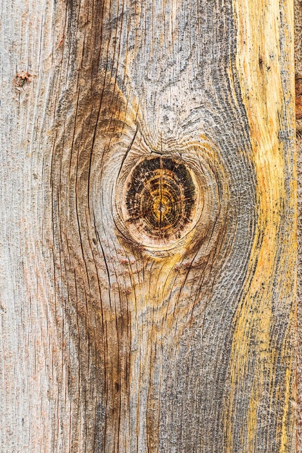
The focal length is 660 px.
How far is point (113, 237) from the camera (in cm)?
31.1
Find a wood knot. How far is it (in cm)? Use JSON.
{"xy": [159, 201], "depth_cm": 30.7}
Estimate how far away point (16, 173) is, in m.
0.305
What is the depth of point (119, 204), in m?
0.307
